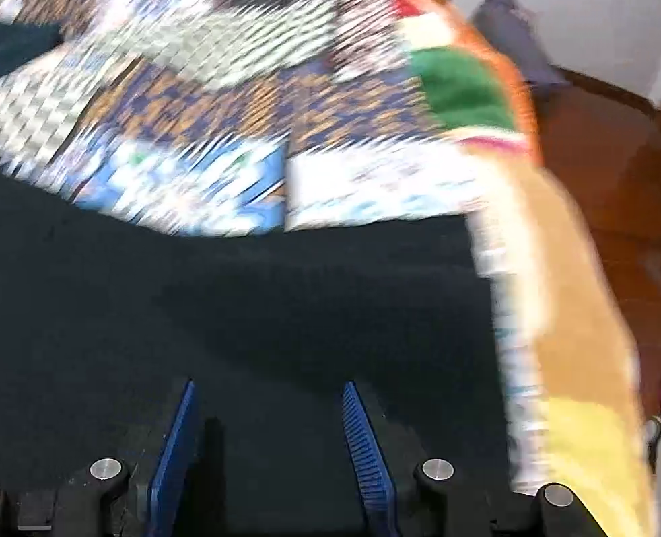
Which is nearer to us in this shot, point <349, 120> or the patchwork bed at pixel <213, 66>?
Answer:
point <349, 120>
